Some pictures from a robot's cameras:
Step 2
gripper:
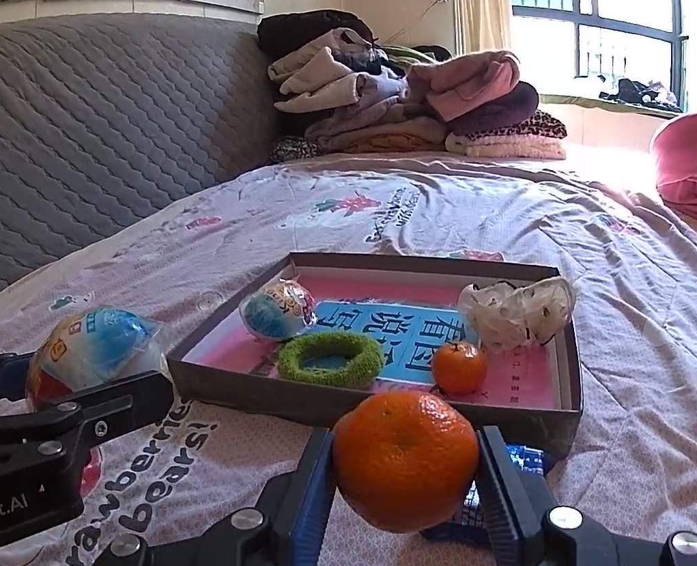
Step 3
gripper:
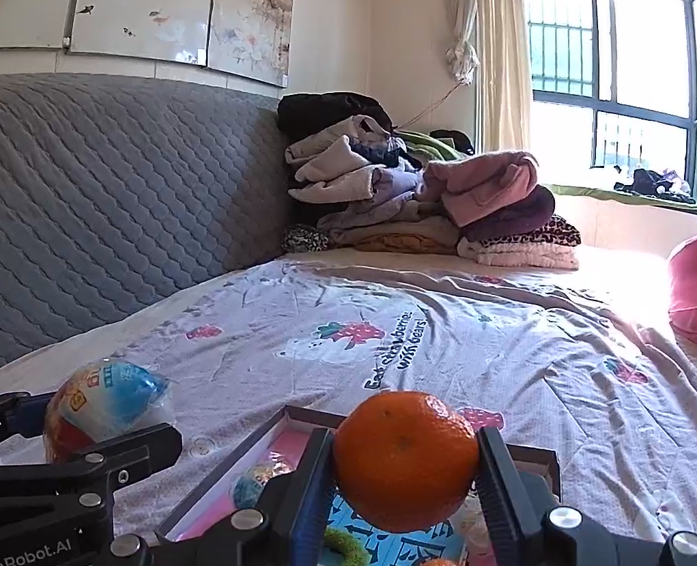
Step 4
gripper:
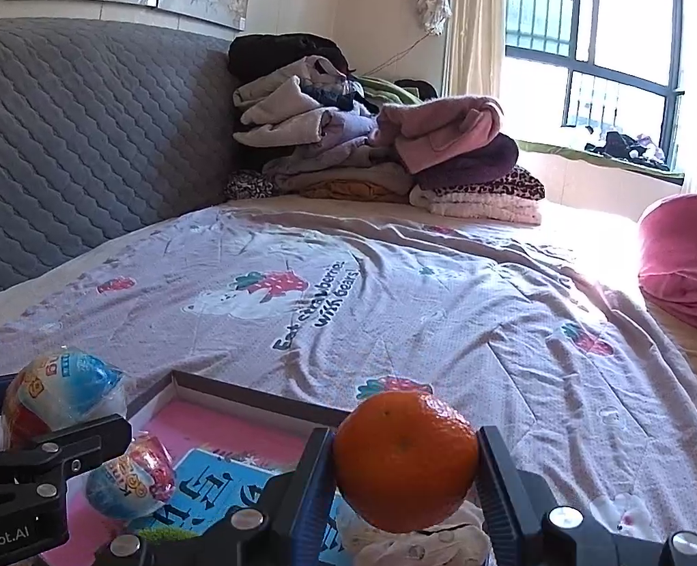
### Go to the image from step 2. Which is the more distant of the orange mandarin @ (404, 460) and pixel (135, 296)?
pixel (135, 296)

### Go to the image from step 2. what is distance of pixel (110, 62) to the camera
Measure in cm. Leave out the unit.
80.0

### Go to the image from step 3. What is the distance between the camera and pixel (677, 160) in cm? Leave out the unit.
256.0

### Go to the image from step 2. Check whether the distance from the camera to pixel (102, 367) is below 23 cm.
Yes

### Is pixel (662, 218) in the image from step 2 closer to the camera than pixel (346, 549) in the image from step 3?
No

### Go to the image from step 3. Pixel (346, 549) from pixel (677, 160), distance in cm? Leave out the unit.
372.7

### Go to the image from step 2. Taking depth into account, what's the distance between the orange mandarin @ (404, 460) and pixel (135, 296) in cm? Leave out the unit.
49.3

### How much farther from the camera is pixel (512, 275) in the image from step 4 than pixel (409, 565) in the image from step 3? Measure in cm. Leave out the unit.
39.6

